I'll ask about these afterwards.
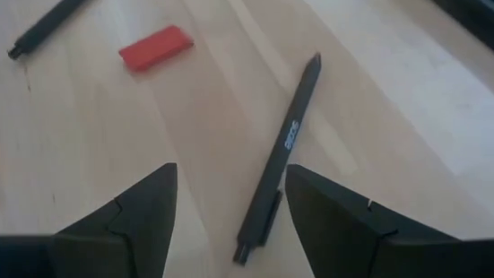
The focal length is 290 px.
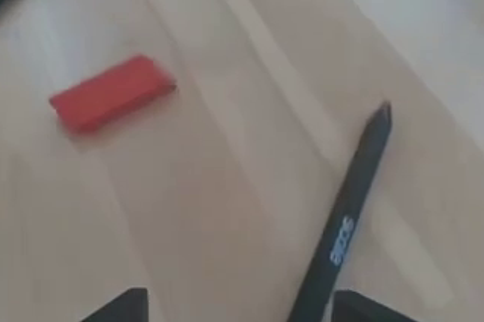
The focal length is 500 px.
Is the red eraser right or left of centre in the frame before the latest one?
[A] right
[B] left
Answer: B
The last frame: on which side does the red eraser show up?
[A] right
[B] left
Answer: B
